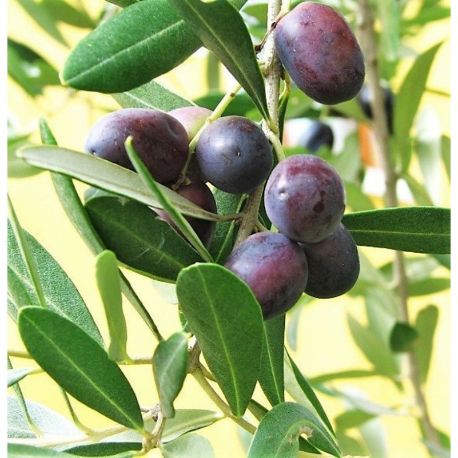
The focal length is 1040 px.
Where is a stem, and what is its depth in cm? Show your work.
Pixel: (220, 401)
Endpoints: (192, 371), (251, 433)
Apparent span = √((251 - 192)² + (433 - 371)²) = 86 px
True span ≈ 2.1 cm
Distance from the camera = focal length · true span / apparent span = 1040 · 2.1 / 86 = 25.4 cm
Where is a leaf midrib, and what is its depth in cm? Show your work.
Pixel: (222, 340)
Endpoints: (199, 270), (239, 410)
Apparent span = √((239 - 199)² + (410 - 270)²) = 146 px
True span ≈ 3.3 cm
Distance from the camera = focal length · true span / apparent span = 1040 · 3.3 / 146 = 23.5 cm
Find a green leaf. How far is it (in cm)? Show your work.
Pixel: (87, 226)
Endpoints: (39, 122), (158, 339)
Apparent span = √((158 - 39)² + (339 - 122)²) = 247 px
True span ≈ 5.3 cm
Distance from the camera = focal length · true span / apparent span = 1040 · 5.3 / 247 = 22.3 cm
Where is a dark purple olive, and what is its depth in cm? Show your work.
Pixel: (145, 141)
Endpoints: (91, 128), (187, 151)
Apparent span = √((187 - 91)² + (151 - 128)²) = 99 px
True span ≈ 2.2 cm
Distance from the camera = focal length · true span / apparent span = 1040 · 2.2 / 99 = 23.1 cm
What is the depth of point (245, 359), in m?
0.23
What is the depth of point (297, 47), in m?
0.23
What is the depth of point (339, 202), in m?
0.22
